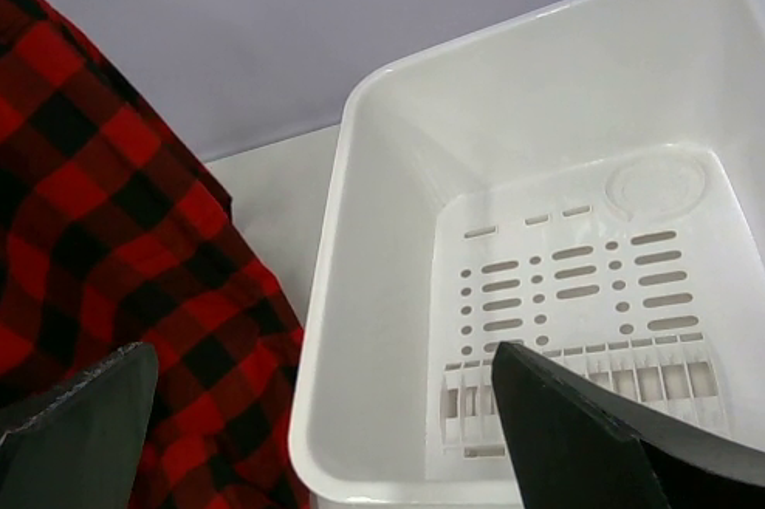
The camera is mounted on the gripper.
Tell me the sideways distance I'd have to cover to line up with the white container at (578,181). Report lengths in centimetres.
Answer: 21.5 cm right
Is the white container at (578,181) still farther away than 49 cm along the line the tool tip is pointing?
Answer: No
